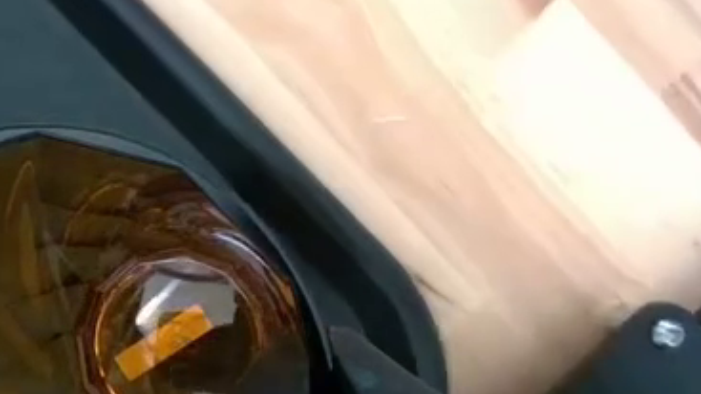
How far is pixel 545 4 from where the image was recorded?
24.0 cm

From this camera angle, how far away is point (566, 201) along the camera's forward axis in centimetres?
24.0

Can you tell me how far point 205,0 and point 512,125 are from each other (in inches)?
4.71

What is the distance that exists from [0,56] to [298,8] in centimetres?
10.7

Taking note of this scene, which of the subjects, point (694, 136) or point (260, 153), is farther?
point (694, 136)

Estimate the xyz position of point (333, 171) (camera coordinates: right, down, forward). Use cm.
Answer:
(-0.7, -0.9, 22.9)

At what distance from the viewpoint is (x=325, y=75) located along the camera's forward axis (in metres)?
0.229

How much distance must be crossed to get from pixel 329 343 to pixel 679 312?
165 millimetres

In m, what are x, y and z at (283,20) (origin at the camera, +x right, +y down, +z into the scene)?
(-0.025, -0.063, 0.227)

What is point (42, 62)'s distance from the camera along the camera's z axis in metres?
0.207

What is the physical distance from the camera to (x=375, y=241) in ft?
0.713

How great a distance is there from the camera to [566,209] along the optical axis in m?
0.240

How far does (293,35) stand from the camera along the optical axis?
0.228 m

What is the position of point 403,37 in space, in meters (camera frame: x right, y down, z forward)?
(0.018, -0.057, 0.233)

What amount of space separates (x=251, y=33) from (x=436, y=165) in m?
0.082

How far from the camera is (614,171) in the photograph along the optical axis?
24.2cm

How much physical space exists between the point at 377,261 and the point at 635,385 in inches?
3.73

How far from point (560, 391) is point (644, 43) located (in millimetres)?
128

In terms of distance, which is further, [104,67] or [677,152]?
[677,152]

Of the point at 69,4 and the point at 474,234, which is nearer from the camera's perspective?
the point at 69,4

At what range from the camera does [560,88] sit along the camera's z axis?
240 mm
